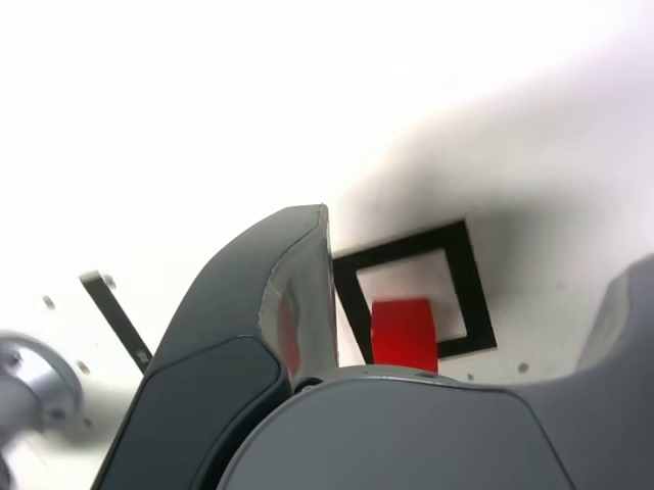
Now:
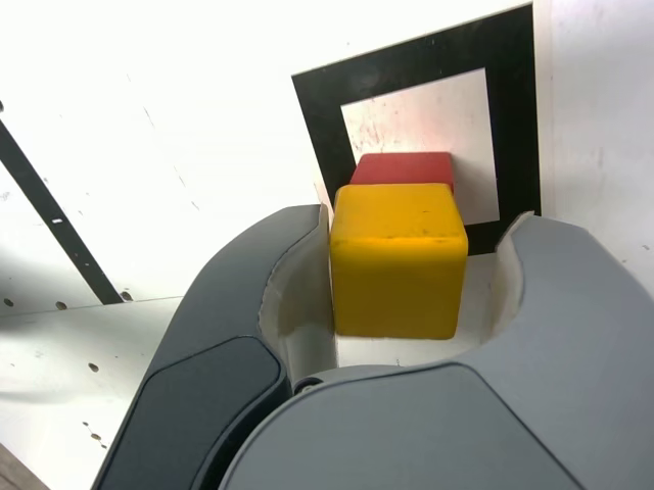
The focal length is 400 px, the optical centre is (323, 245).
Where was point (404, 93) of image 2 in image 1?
[395, 264]
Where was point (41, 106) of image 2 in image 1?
[142, 277]
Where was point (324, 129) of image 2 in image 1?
[345, 285]
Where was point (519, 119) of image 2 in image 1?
[469, 276]
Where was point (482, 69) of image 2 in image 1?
[442, 248]
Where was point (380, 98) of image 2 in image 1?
[381, 266]
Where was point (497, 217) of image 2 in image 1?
[464, 335]
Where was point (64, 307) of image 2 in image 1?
hidden
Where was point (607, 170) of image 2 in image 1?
[528, 302]
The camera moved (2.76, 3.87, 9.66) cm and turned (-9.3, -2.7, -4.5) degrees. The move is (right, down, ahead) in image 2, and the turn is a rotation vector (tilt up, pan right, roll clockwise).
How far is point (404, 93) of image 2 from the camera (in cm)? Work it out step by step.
Match in image 1: (395, 264)
Lens distortion: small
Without the rotation = (395, 264) rotated by (9.3, 2.7, 4.5) degrees = (416, 205)
Disparity in y = 205 - 93 = 112 px
Pixels from centre = 205 - 245 = -40 px
Depth = (focal length * move down - pixels from centre * move ahead) / disparity = (400 * 3.87 - (-40) * 9.66) / 112 = (1548 - (-386.4)) / 112 = 1934.4 / 112 = 17.3 cm
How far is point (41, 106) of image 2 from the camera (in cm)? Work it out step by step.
Match in image 1: (142, 277)
Lens distortion: small
Without the rotation = (142, 277) rotated by (9.3, 2.7, 4.5) degrees = (164, 199)
Disparity in x = 164 - 41 = 123 px
Pixels from centre = 164 - 323 = -159 px
Depth = (focal length * move right - pixels from centre * move ahead) / disparity = (400 * 2.76 - (-159) * 9.66) / 123 = (1104 - (-1535.94)) / 123 = 2639.94 / 123 = 21.5 cm
